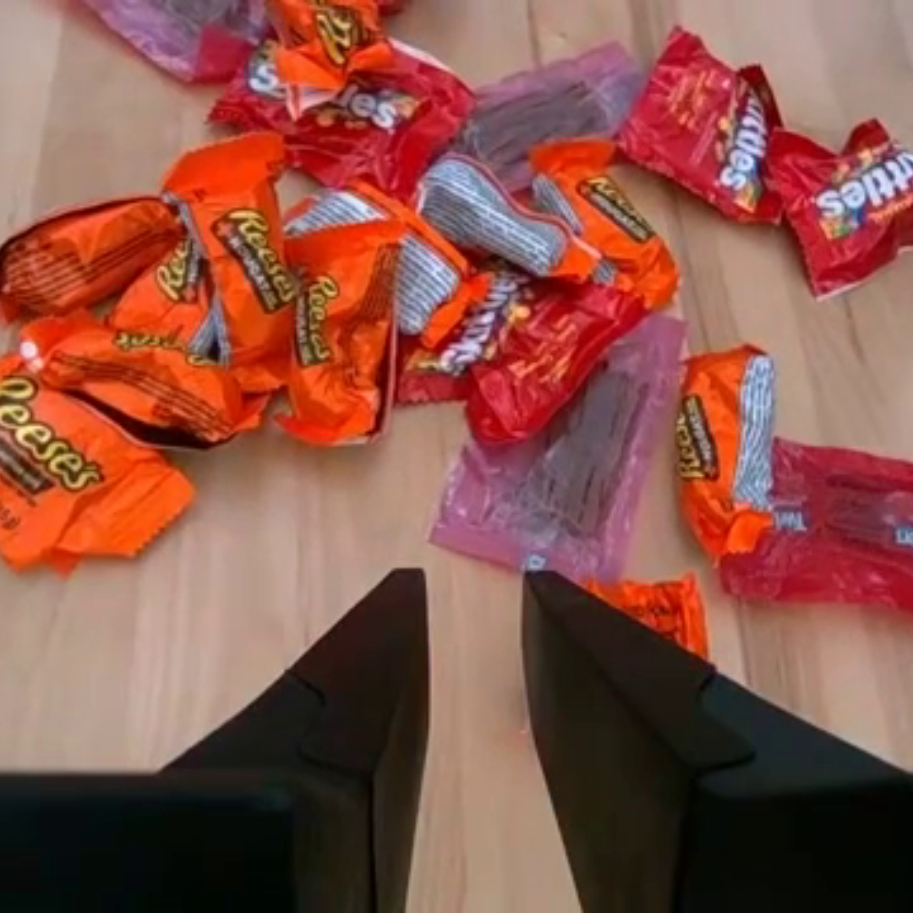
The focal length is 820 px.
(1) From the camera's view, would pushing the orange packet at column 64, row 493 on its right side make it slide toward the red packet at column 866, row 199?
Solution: no
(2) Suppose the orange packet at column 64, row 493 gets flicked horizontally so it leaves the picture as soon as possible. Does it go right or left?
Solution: left
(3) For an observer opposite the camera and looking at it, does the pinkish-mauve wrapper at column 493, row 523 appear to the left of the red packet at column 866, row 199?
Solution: no
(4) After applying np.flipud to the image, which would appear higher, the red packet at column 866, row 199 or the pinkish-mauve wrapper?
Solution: the pinkish-mauve wrapper
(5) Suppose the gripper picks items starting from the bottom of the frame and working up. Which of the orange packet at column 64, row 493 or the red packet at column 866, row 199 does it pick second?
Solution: the red packet
